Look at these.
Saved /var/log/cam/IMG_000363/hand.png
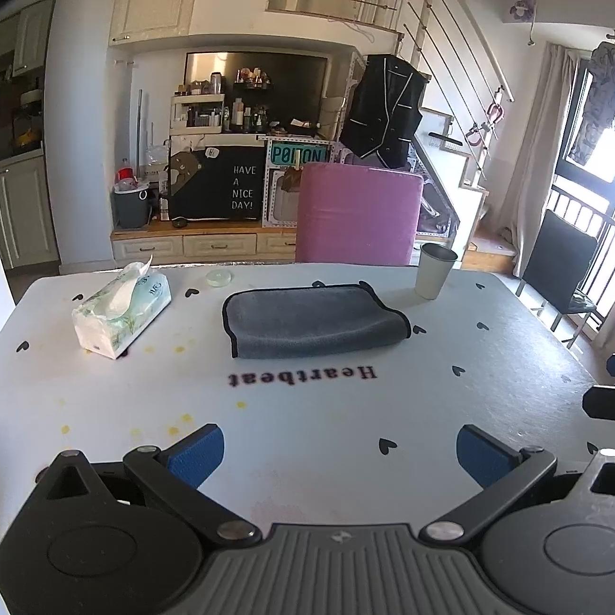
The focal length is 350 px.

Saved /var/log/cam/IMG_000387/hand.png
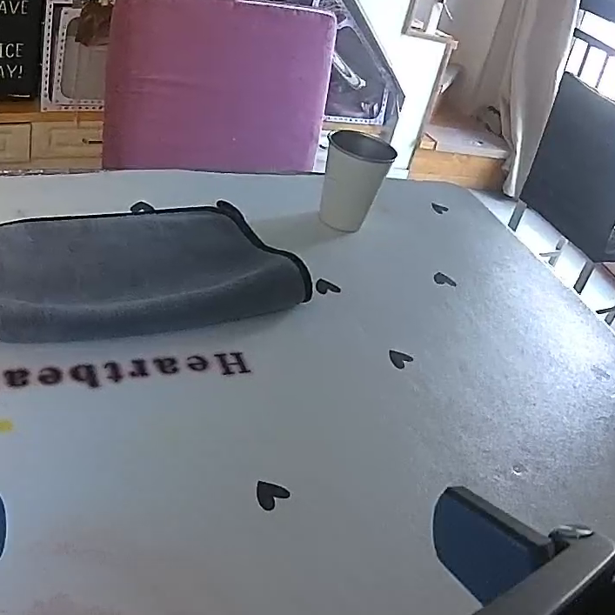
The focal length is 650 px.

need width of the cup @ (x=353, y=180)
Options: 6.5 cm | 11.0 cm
6.5 cm
